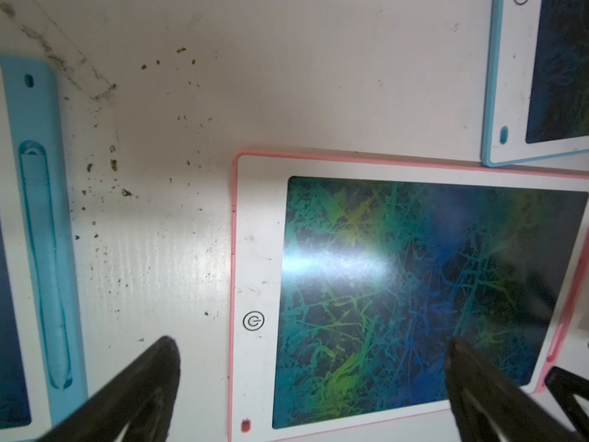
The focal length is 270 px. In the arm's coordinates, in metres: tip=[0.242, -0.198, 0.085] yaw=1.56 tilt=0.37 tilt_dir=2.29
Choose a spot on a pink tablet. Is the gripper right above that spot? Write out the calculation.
Pink tablet: at (387, 256)
Where the gripper would land: (277, 259)
Gap right in the picture ≈ 0.073 m
Gap up in the picture ≈ -0.006 m
Picture right, in the arm's axes = (cos(yaw), sin(yaw)) = (cos(1.56), sin(1.56)) = (0.011, 1.000)
Picture up, in the arm's axes = (-sin(yaw), cos(yaw)) = (-1.000, 0.011)
Move = gap right · picture right + gap up · picture up = 0.073 · (0.011, 1.000) + (-0.006) · (-1.000, 0.011) = (0.007, 0.073) m
Goal = tip + move = (0.242, -0.198) + (0.007, 0.073) = (0.249, -0.125) m
Length of the move = √(0.007² + 0.073²) = 0.073 m
Lined up (within 0.02 m)? 0.073 ≥ 0.02, so no
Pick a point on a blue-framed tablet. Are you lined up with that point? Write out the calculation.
Blue-framed tablet: at (3, 344)
Where the gripper would land: (277, 259)
Gap right in the picture ≈ -0.140 m
Gap up in the picture ≈ -0.027 m
Picture right, in the arm's axes = (cos(yaw), sin(yaw)) = (cos(1.56), sin(1.56)) = (0.011, 1.000)
Picture up, in the arm's axes = (-sin(yaw), cos(yaw)) = (-1.000, 0.011)
Move = gap right · picture right + gap up · picture up = -0.140 · (0.011, 1.000) + (-0.027) · (-1.000, 0.011) = (0.025, -0.140) m
Goal = tip + move = (0.242, -0.198) + (0.025, -0.140) = (0.267, -0.338) m
Length of the move = √(0.025² + (-0.140)²) = 0.142 m
Lined up (within 0.02 m)? 0.142 ≥ 0.02, so no
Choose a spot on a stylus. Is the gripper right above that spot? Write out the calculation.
Stylus: at (30, 150)
Where the gripper would land: (277, 259)
Gap right in the picture ≈ -0.109 m
Gap up in the picture ≈ 0.064 m
Picture right, in the arm's axes = (cos(yaw), sin(yaw)) = (cos(1.56), sin(1.56)) = (0.011, 1.000)
Picture up, in the arm's axes = (-sin(yaw), cos(yaw)) = (-1.000, 0.011)
Move = gap right · picture right + gap up · picture up = -0.109 · (0.011, 1.000) + 0.064 · (-1.000, 0.011) = (-0.065, -0.108) m
Goal = tip + move = (0.242, -0.198) + (-0.065, -0.108) = (0.177, -0.306) m
Length of the move = √((-0.065)² + (-0.108)²) = 0.126 m
Lined up (within 0.02 m)? 0.126 ≥ 0.02, so no
